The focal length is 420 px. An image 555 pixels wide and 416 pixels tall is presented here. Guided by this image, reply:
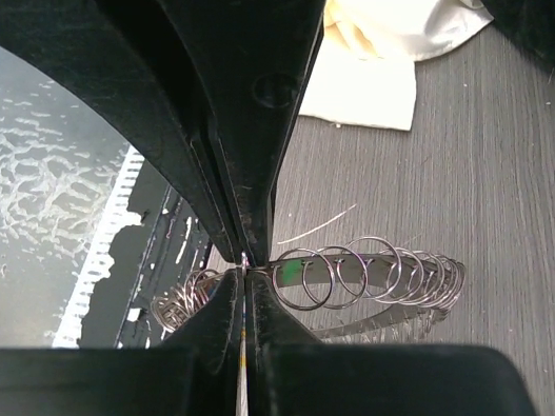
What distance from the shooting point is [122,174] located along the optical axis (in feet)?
1.484

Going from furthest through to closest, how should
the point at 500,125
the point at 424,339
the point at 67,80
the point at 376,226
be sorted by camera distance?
the point at 500,125, the point at 376,226, the point at 424,339, the point at 67,80

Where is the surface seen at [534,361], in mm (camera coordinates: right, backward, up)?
(184, -300, -110)

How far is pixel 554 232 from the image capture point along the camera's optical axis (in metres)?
0.342

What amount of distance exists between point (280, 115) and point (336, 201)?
0.316 m

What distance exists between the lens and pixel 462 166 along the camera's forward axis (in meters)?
0.384

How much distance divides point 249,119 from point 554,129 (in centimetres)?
40.0

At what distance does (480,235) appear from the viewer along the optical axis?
0.351 m

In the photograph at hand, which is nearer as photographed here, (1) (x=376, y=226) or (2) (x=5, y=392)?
(2) (x=5, y=392)

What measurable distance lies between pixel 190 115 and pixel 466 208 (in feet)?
1.100

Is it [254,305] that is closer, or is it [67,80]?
[67,80]

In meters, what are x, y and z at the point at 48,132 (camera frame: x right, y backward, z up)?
(-0.288, -0.508, 0.096)

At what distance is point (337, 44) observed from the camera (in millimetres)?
475

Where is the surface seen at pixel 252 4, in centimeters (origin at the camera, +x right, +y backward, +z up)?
(-0.3, -5.2, 2.5)

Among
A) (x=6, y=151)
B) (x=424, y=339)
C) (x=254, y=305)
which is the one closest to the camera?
(x=254, y=305)

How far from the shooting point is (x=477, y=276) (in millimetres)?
336

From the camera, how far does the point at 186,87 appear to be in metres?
0.076

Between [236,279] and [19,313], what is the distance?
14.44 inches

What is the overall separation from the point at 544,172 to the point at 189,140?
375 millimetres

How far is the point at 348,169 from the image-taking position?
1.330 feet

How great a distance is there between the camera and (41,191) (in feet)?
1.518

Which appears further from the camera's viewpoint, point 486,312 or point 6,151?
point 6,151

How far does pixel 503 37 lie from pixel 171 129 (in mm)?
472
